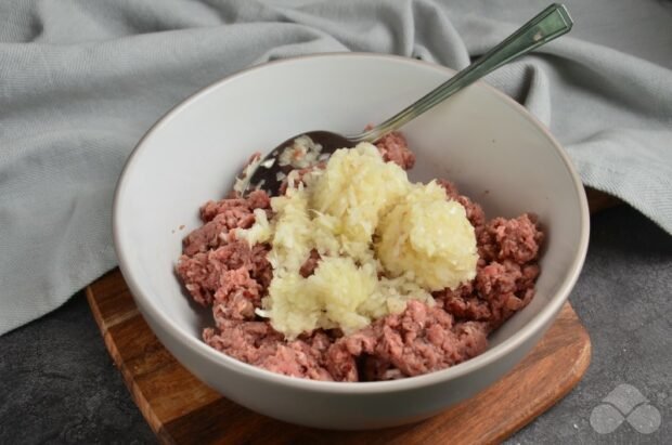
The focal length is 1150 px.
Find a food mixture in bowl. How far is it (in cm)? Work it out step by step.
Location: (356, 270)
Opposite edges: (177, 270), (538, 266)
Size in the image = sqrt((538 - 177)^2 + (270 - 266)^2) = 361 px
Real size: about 16.2 cm
Distance = focal length * real size / size in the image = 1150 * 16.2 / 361 = 51.6 cm
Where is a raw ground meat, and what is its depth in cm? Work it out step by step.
Location: (377, 341)
Opposite edges: (192, 296), (530, 296)
Size in the image = 530 - 192 = 338 px
Real size: about 15.0 cm
Distance = focal length * real size / size in the image = 1150 * 15.0 / 338 = 51.0 cm
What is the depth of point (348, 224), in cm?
52.4
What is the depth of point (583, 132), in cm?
67.8
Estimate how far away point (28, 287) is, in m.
0.59
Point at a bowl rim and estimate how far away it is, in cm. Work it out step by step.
Location: (349, 387)
Opposite edges: (115, 244), (580, 270)
Size in the image = sqrt((580 - 115)^2 + (270 - 244)^2) = 466 px
Real size: about 18.4 cm
Distance = focal length * real size / size in the image = 1150 * 18.4 / 466 = 45.4 cm
